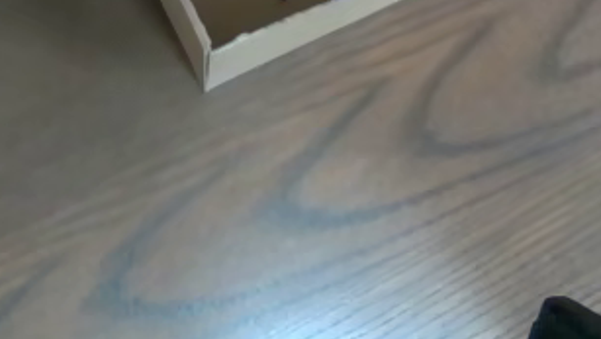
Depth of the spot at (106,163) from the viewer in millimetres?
368
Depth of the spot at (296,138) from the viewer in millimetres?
387
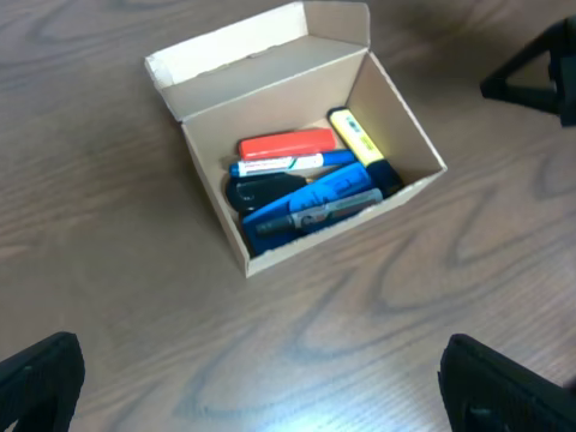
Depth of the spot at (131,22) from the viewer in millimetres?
471
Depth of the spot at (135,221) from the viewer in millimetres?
400
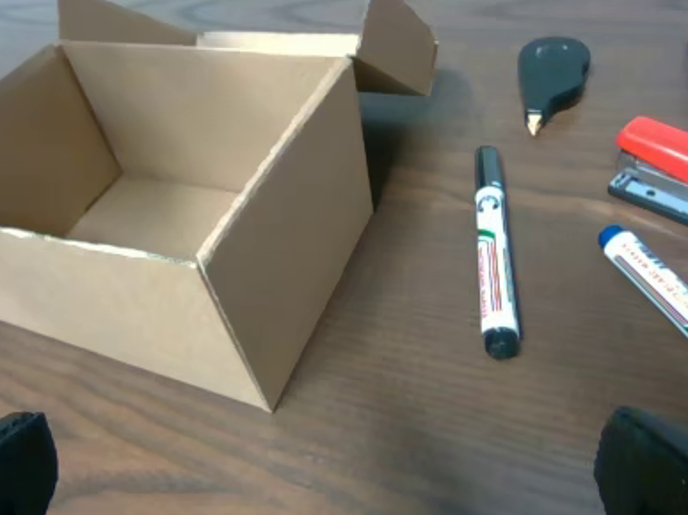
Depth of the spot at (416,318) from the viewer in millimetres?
279
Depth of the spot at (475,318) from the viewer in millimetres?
275
